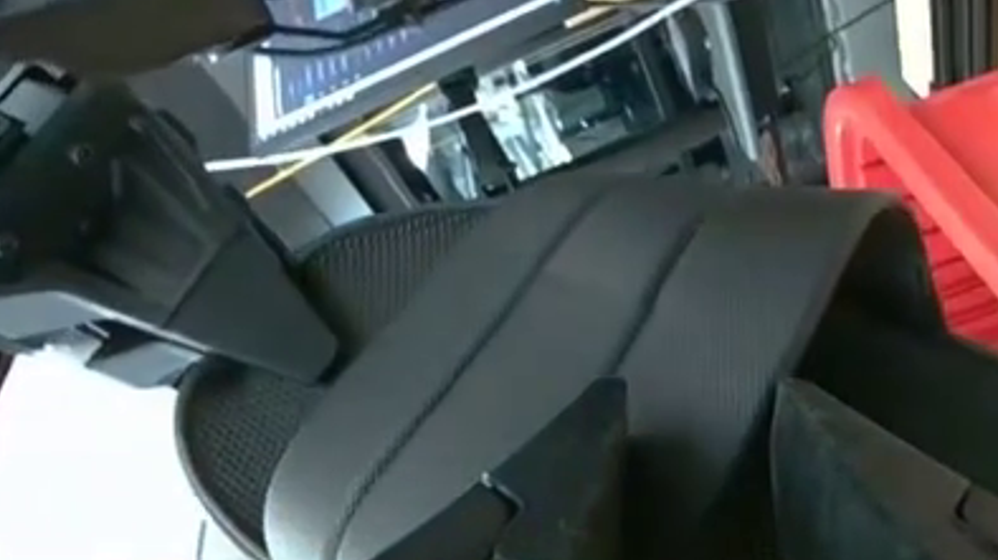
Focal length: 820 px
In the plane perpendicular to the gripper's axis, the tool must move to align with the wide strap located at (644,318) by seven millimetres left and seven millimetres up.
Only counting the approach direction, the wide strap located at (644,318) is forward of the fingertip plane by seventeen millimetres.
